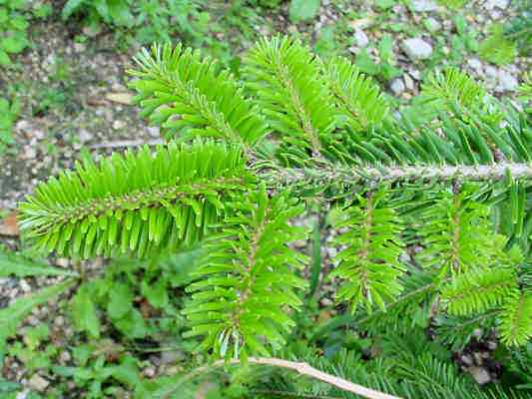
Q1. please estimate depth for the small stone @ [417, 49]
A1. About 0.793 m.

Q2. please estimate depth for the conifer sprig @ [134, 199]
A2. About 0.337 m.

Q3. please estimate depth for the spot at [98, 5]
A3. About 0.687 m.

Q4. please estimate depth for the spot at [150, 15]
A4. About 0.720 m.

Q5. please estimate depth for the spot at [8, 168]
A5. About 0.651 m.

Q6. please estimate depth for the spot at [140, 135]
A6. About 0.691 m.

